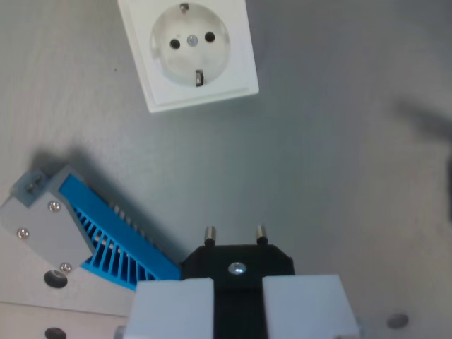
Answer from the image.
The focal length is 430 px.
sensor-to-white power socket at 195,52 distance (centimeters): 23
